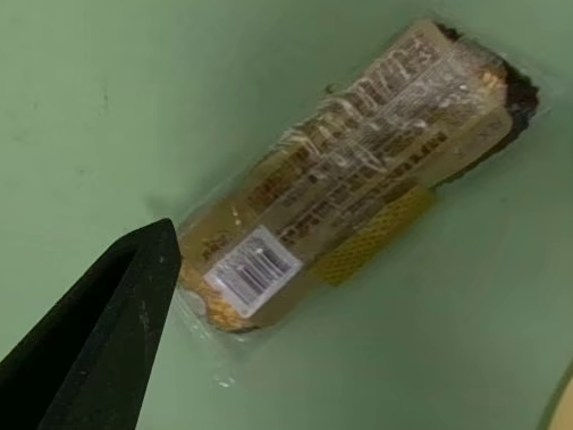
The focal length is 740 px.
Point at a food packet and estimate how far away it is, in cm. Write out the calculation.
Pixel: (437, 107)
Edge pixels: (193, 309), (495, 54)
Size in the image = sqrt((495 - 193)^2 + (309 - 54)^2) = 395 px
Actual size: about 11.5 cm
Depth = focal length * actual size / size in the image = 740 * 11.5 / 395 = 21.5 cm
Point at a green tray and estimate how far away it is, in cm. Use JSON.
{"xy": [18, 41], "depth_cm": 25.7}
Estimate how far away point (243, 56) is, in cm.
24.2
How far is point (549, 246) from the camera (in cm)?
22.7
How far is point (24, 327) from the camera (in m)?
0.263
